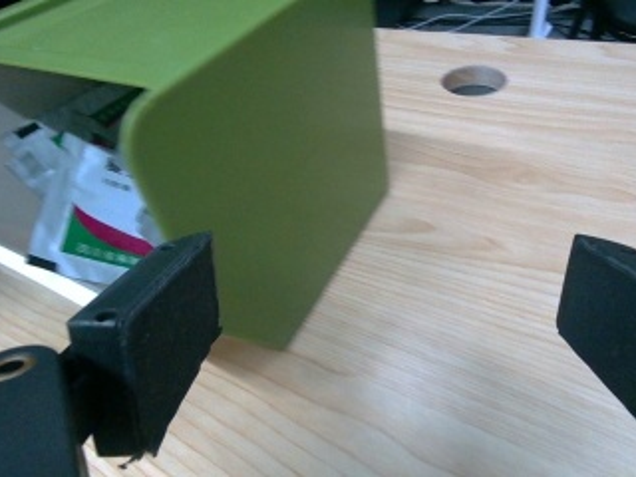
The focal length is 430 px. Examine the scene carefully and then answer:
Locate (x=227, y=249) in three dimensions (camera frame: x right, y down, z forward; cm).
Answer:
(-2.9, 0.4, 14.2)

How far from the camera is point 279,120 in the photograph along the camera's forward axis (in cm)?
15.1

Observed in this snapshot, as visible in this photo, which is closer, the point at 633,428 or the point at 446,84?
the point at 633,428

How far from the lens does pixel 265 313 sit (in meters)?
0.17

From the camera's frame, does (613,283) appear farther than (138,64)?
No

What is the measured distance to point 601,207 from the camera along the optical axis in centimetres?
22.1

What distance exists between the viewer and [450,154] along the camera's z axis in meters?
0.28

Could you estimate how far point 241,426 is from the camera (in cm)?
17.8

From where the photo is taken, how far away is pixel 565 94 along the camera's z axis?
29.8 cm

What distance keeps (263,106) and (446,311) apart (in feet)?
0.40

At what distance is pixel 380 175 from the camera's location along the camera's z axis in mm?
250

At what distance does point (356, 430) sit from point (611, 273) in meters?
0.12

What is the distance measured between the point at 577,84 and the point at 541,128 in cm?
6.6

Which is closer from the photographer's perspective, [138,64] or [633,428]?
[138,64]

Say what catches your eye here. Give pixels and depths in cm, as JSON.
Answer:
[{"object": "box", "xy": [263, 150], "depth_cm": 14.7}, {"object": "printed packets", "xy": [94, 229], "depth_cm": 16.3}]

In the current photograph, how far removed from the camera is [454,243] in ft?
0.73

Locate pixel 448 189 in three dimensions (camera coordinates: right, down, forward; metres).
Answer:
(0.077, -0.029, 0.252)

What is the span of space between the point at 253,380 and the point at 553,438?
12.1cm
